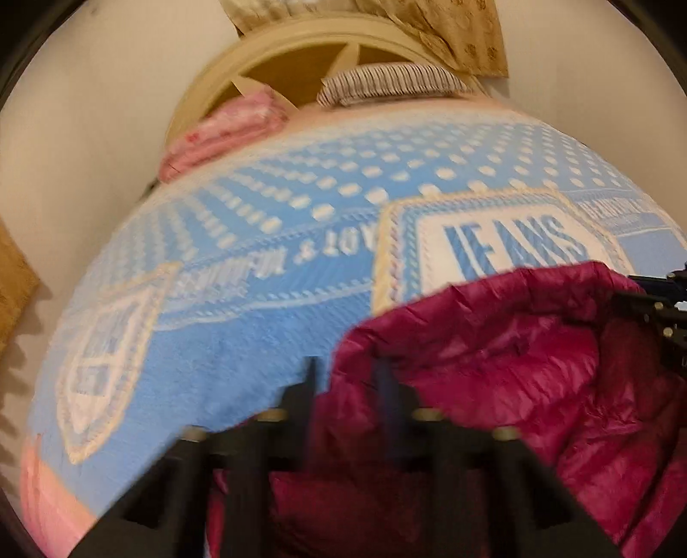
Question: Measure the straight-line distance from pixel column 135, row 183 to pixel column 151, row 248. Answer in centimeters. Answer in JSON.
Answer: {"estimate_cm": 151.0}

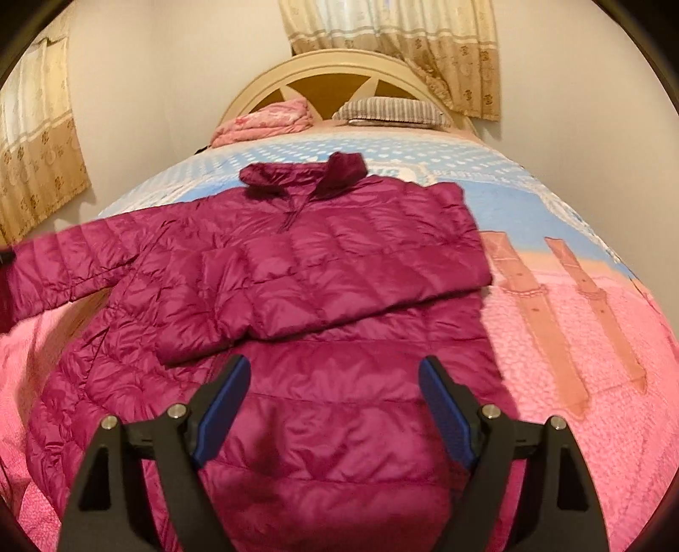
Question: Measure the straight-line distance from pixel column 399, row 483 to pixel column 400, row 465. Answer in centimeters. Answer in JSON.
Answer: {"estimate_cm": 1.1}

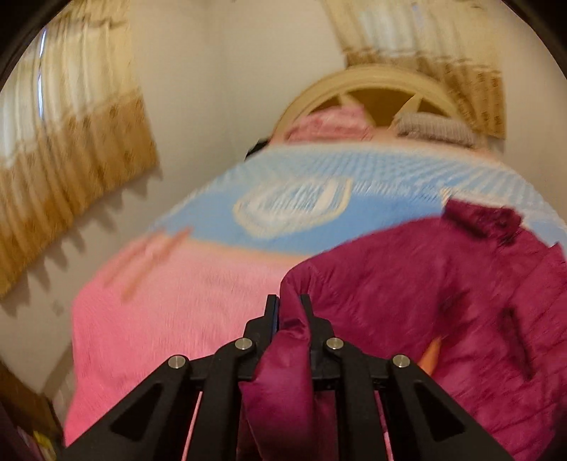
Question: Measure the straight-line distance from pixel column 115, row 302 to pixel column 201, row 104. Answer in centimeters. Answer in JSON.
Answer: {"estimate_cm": 185.8}

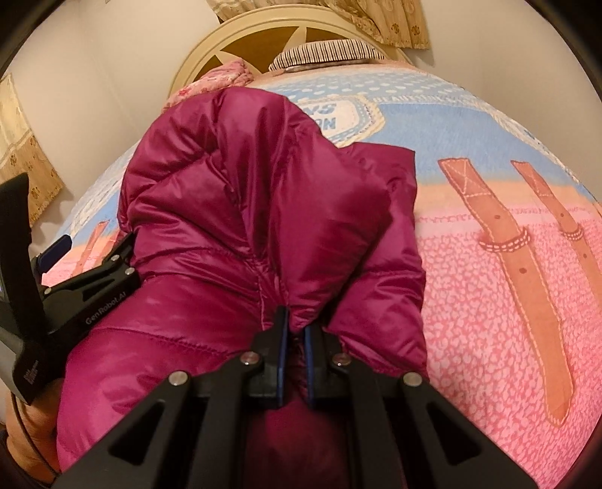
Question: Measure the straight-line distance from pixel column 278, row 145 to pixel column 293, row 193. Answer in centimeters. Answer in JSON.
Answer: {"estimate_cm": 3.1}

